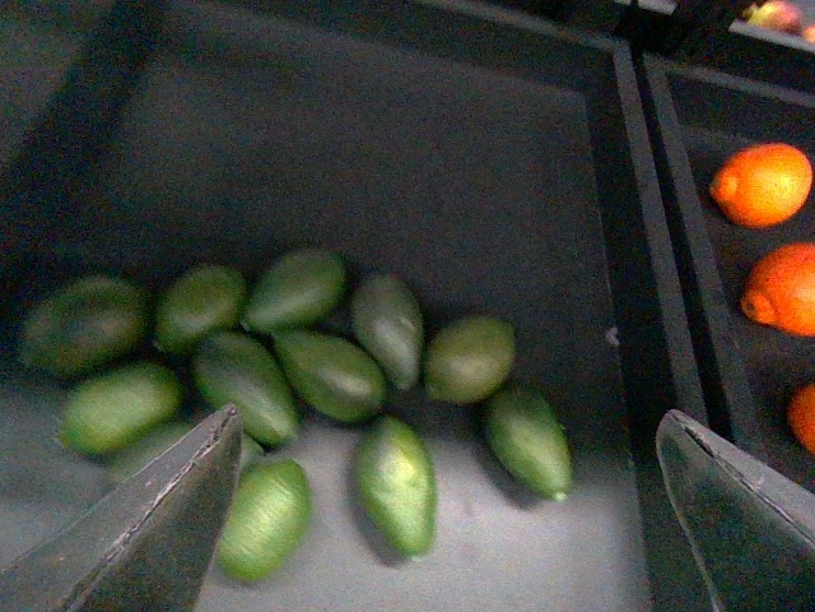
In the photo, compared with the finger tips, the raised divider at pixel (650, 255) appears higher.
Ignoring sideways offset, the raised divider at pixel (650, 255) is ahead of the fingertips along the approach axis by 37.0cm.
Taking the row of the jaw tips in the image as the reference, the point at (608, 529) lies below it.
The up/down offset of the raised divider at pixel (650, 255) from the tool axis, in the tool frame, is 12.5cm down.
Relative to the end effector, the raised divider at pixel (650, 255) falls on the right.
